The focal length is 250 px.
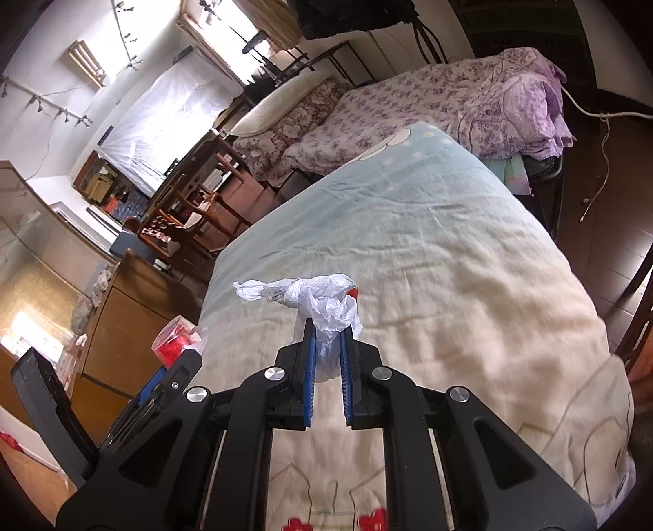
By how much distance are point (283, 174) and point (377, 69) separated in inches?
38.91

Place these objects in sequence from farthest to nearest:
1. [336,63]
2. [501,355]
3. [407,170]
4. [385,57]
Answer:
[336,63]
[385,57]
[407,170]
[501,355]

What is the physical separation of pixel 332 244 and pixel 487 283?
0.568 ft

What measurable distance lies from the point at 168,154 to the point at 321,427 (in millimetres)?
3539

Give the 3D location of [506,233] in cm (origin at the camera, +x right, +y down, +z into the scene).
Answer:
(13.9, -2.1, 15.9)

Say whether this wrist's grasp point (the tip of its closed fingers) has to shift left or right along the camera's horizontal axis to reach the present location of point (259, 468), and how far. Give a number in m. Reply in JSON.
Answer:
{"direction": "left", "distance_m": 0.017}

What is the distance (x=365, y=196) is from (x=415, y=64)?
1373mm

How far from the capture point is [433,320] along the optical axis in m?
0.165

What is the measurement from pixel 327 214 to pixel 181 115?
11.340 ft

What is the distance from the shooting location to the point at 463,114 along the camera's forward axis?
471 millimetres

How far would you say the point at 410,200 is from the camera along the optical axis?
24.3 cm

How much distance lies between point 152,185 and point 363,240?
137.37 inches

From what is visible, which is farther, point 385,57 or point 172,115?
point 172,115

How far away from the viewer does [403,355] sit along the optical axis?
16.5 centimetres

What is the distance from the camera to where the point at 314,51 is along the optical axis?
1.489 meters

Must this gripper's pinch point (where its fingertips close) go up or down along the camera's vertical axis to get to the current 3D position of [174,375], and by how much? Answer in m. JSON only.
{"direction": "down", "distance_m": 0.046}

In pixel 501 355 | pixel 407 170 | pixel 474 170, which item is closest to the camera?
pixel 501 355

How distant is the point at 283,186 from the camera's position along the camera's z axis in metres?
1.904

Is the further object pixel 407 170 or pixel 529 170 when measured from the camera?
pixel 529 170

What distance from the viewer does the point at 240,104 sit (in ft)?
9.388

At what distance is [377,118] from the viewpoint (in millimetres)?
920

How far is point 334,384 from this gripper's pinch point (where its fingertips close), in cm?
8.2

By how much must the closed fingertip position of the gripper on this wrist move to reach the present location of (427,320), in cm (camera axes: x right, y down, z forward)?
(7.1, 0.7, 3.9)

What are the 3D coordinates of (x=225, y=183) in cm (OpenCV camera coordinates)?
(-143.0, -106.1, 316.5)

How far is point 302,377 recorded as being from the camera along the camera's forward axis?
8.0 centimetres

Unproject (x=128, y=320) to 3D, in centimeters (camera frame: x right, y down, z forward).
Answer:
(-83.9, 25.6, 78.5)
